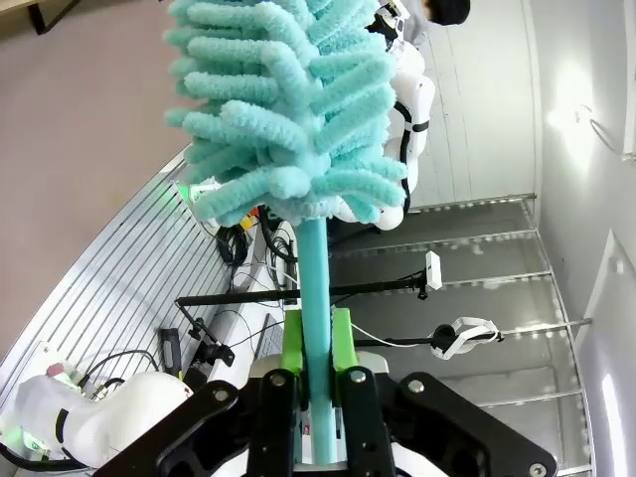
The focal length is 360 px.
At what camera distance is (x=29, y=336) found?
1.390 feet

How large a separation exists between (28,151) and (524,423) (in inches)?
125.97

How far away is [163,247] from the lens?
80.4 cm

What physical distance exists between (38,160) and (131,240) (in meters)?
0.259

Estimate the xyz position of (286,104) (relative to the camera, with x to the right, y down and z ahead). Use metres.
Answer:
(-0.009, -0.037, 0.091)

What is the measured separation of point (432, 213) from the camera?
4190 mm

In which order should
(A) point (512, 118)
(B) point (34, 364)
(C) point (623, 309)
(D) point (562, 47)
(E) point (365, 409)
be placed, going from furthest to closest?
(A) point (512, 118), (D) point (562, 47), (C) point (623, 309), (B) point (34, 364), (E) point (365, 409)

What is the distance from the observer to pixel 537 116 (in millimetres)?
3060

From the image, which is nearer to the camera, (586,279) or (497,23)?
(586,279)

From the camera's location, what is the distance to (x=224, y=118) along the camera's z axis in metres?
0.084

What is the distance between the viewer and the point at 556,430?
7.011 ft

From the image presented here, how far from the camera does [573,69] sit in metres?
1.997

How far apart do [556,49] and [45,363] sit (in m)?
3.472

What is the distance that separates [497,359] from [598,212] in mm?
1494

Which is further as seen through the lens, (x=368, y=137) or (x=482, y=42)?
(x=482, y=42)

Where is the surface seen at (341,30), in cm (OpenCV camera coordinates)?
(0.7, -6.4, 9.6)

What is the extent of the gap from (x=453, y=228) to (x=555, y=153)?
1461mm

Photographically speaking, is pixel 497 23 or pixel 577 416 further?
pixel 497 23

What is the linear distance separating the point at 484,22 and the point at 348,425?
365.0 centimetres

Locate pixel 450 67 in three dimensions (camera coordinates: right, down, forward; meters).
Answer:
(1.253, -1.686, 3.015)

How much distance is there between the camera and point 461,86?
10.192 feet

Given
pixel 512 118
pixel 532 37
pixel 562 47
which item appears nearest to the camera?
pixel 562 47

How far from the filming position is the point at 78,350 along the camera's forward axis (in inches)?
20.98
